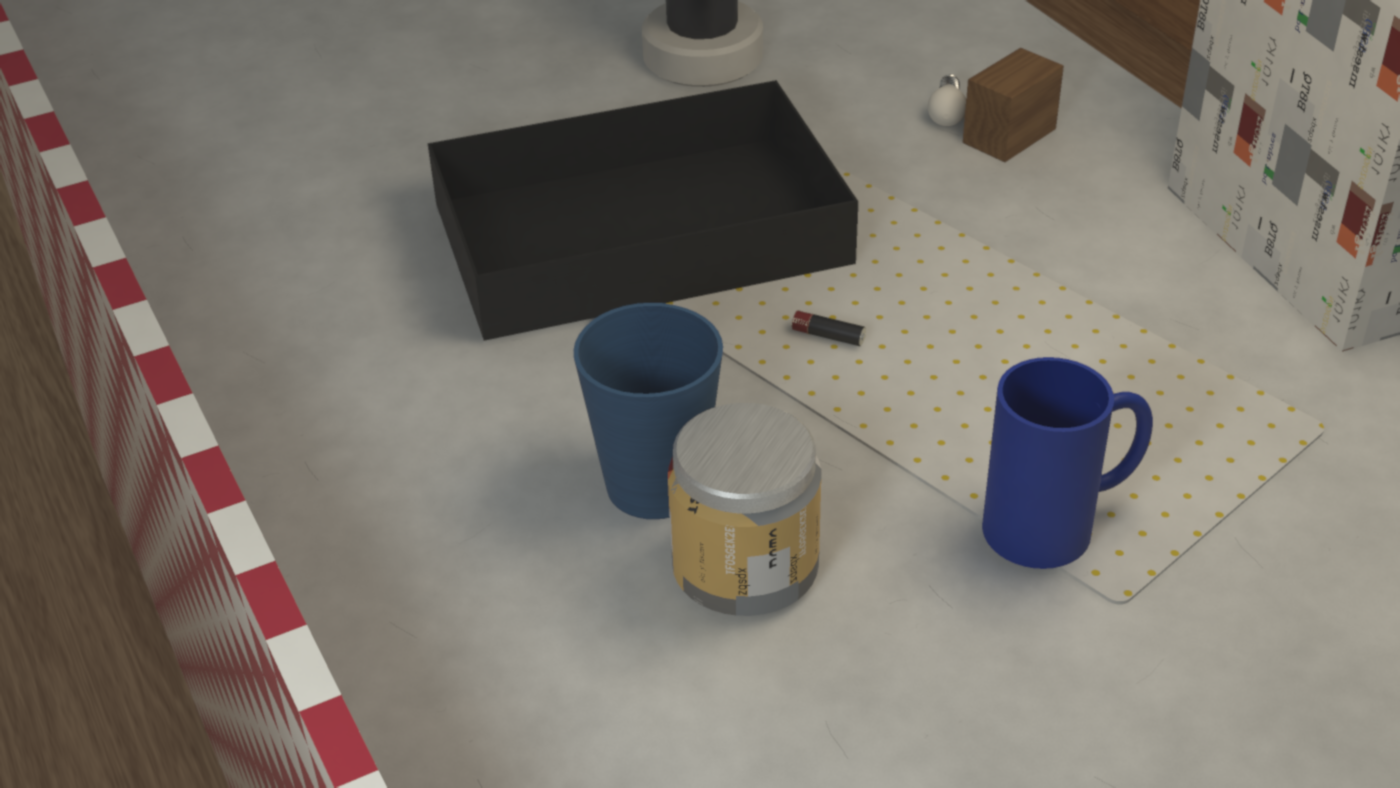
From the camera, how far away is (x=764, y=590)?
3.346ft

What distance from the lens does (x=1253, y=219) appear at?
4.164ft

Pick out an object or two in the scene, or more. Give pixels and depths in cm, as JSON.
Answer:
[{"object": "mug", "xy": [1053, 463], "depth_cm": 100.4}, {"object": "bin", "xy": [639, 200], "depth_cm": 136.2}]

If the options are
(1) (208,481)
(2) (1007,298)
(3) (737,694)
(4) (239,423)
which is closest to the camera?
(1) (208,481)

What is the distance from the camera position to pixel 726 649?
3.349ft

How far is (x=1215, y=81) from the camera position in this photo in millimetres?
1270

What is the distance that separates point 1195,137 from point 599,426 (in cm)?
53.9

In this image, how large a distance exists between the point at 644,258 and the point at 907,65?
15.83 inches

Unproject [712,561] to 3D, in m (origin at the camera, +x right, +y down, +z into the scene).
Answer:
(0.007, 0.095, 1.009)

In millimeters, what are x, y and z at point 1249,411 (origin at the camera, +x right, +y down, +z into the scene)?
(361, 11, 1163)

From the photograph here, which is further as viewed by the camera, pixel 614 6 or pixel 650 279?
pixel 614 6

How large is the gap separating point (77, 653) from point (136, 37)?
0.693m

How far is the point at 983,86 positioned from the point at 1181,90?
1463 mm

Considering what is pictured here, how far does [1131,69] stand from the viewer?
109.28 inches

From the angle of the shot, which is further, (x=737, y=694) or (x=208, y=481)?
(x=737, y=694)

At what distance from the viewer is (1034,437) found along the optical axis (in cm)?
99.6

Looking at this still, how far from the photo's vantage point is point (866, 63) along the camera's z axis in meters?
1.523

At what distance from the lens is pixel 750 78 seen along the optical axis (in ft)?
4.949
